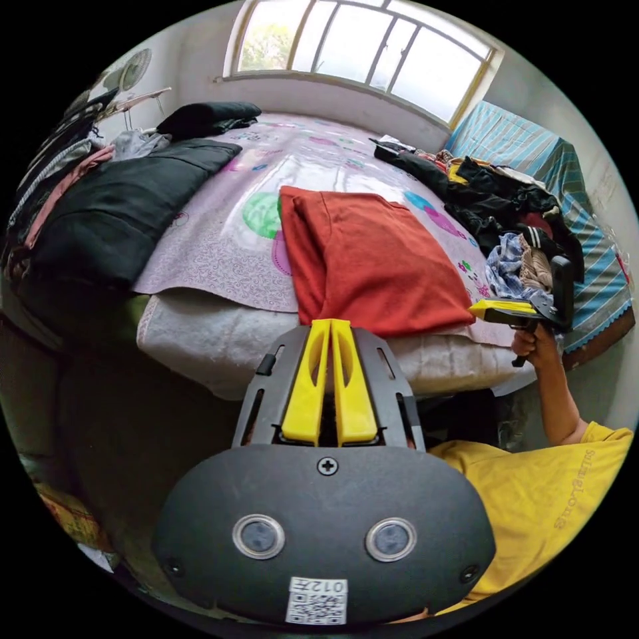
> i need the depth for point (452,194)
~700 mm.
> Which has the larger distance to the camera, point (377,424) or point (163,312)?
Point (163,312).
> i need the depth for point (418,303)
~291 mm.
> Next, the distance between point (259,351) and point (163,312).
~157 mm.
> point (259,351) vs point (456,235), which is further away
Point (456,235).
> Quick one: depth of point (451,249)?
~485 mm.
